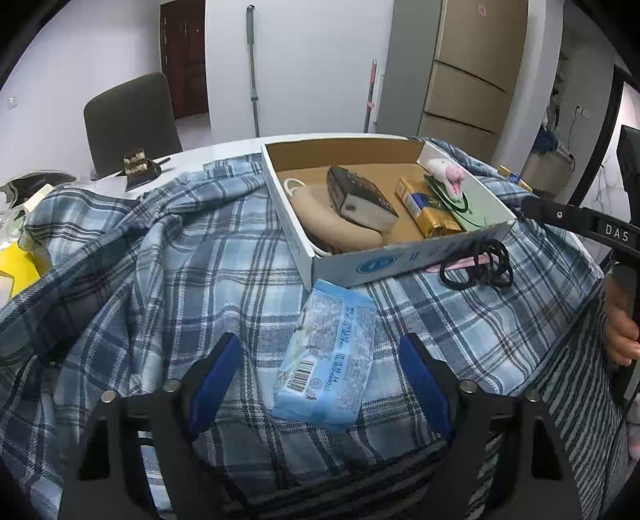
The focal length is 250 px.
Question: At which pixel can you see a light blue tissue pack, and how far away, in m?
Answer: [330, 354], 0.117 m

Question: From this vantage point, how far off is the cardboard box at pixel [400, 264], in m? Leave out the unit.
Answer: 0.177

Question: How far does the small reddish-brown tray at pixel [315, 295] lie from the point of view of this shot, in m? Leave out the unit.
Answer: Can't see any small reddish-brown tray

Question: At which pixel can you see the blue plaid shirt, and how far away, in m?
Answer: [160, 272], 0.149 m

